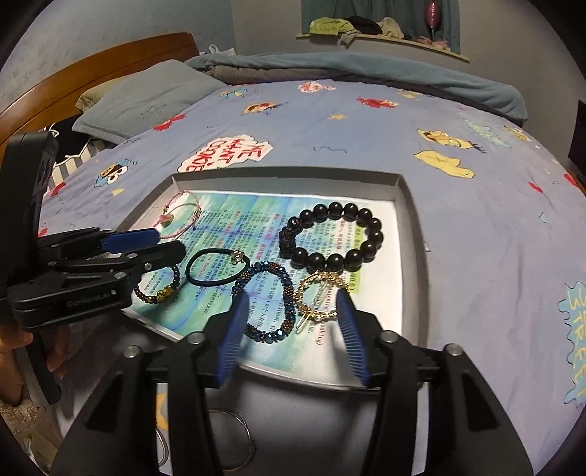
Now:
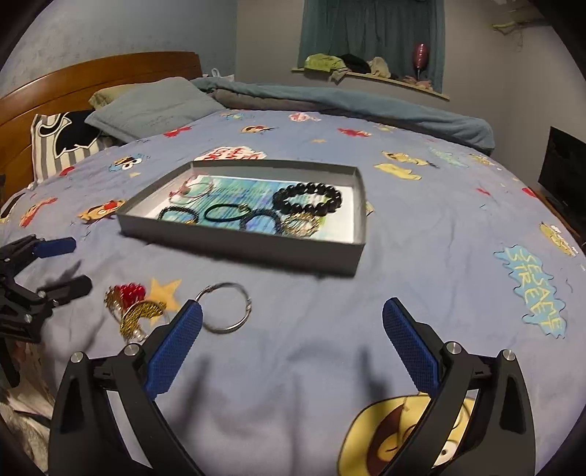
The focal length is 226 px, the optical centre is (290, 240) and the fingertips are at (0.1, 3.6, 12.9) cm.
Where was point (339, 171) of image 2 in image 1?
[375, 180]
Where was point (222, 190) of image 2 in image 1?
[212, 217]
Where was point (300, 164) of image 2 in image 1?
[316, 172]
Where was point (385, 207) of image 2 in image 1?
[443, 235]
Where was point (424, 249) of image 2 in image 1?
[492, 317]
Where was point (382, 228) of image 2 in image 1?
[444, 285]
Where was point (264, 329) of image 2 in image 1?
out of view
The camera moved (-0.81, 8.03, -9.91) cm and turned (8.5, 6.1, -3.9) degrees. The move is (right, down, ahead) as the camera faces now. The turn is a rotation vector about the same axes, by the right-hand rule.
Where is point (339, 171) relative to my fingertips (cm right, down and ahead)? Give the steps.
In image 1: (375, 180)
Lens distortion: small
With the camera's turn undone = (375, 180) rotated by (-8.5, -6.1, 3.9) degrees = (349, 221)
Shift in y = 221 − 171 = 50 px
Pixels from centre = 221 − 240 = -19 px
Depth = (focal length × move down − pixels from centre × move ahead) / shift = (226 × 8.03 − (-19) × (-9.91)) / 50 = (1814.78 − 188.29) / 50 = 1626.49 / 50 = 32.5 cm
Right of the camera ≈ 7.4 cm
Down from the camera ≈ -10.4 cm
From the fingertips = (right, down, depth) − fingertips = (7.4, -10.4, 32.5) − (0.1, 3.6, 12.9) = (7.3, -14.0, 19.6) cm
Between the fingers? no
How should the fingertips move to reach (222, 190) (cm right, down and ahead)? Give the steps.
In image 1: (212, 217)
Lens distortion: small
With the camera's turn undone = (212, 217) rotated by (-8.5, -6.1, 3.9) degrees = (185, 244)
Shift in y = 244 − 190 = 54 px
Pixels from centre = 244 − 240 = 4 px
Depth = (focal length × move down − pixels from centre × move ahead) / shift = (226 × 8.03 − 4 × (-9.91)) / 54 = (1814.78 − (-39.64)) / 54 = 1854.42 / 54 = 34.3 cm
Right of the camera ≈ -10.7 cm
Down from the camera ≈ -7.9 cm
From the fingertips = (right, down, depth) − fingertips = (-10.7, -7.9, 34.3) − (0.1, 3.6, 12.9) = (-10.8, -11.5, 21.4) cm
Between the fingers? no
